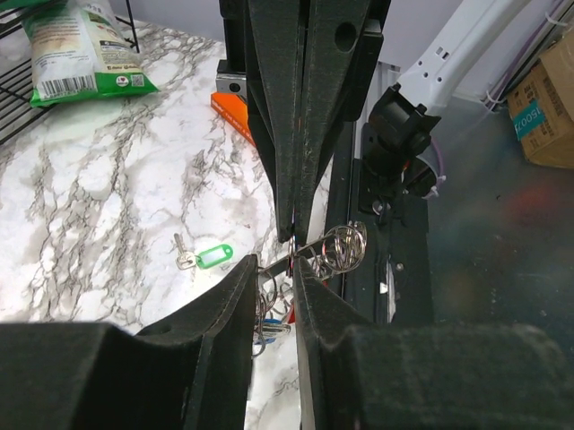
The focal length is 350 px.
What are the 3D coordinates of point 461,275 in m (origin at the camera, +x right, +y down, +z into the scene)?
(0.250, 0.082, 0.508)

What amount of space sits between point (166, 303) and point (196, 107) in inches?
13.59

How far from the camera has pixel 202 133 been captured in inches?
22.37

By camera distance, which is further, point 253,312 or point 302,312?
point 253,312

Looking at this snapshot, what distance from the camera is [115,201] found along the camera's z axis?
1.560 feet

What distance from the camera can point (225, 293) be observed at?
3.93 inches

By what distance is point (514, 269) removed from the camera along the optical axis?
0.531 metres

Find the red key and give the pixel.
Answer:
(291, 315)

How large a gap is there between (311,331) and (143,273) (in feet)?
1.324

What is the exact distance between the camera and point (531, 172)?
0.659 meters

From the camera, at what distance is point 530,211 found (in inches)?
23.76

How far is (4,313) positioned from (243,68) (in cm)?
39.1

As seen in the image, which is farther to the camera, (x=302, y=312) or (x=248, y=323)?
(x=248, y=323)

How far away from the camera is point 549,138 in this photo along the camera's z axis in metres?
0.624

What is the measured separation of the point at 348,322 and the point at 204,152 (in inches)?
19.97

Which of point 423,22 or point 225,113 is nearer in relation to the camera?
point 225,113

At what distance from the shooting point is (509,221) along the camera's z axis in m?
0.582

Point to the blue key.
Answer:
(269, 328)

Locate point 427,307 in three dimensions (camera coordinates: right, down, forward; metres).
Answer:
(0.186, 0.119, 0.471)
